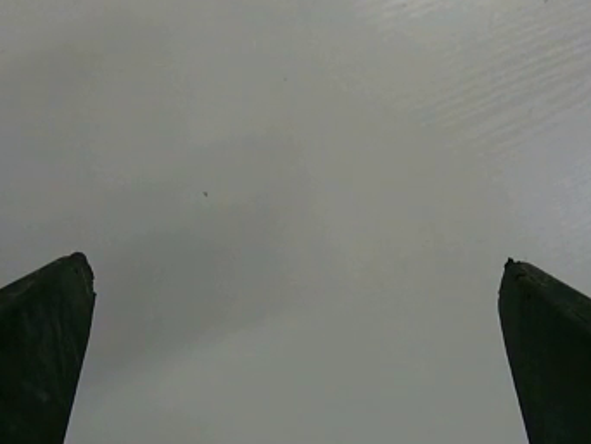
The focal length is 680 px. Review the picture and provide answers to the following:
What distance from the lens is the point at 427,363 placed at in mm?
353

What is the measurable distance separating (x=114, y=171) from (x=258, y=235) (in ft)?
0.241

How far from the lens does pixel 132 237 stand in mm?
330

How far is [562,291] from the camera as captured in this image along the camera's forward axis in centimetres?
12.0

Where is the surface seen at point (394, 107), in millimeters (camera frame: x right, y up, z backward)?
(47, 54, -314)

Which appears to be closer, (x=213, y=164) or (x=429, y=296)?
(x=213, y=164)

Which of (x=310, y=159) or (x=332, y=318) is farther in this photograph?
(x=332, y=318)

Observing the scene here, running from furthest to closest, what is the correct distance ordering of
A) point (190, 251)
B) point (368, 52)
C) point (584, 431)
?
1. point (190, 251)
2. point (368, 52)
3. point (584, 431)

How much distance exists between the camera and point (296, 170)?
0.322 meters

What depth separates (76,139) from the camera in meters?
0.314

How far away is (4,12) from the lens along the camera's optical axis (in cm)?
29.8

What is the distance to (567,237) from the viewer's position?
1.099 ft

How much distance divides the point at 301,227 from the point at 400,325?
0.073 meters

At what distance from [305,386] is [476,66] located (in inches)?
7.17

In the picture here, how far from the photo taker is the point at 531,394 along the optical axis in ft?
0.416

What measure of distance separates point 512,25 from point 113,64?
7.19 inches

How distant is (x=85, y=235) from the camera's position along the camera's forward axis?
0.329 m

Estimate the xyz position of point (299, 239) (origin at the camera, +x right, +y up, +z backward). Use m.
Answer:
(0.002, -0.008, -0.332)

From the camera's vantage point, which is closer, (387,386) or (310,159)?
(310,159)

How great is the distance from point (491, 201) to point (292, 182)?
0.098 meters

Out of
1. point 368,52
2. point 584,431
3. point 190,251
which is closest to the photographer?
point 584,431

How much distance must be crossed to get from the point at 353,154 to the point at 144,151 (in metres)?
0.098

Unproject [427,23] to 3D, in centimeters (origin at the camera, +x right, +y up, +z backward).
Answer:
(6.1, 9.1, -30.4)
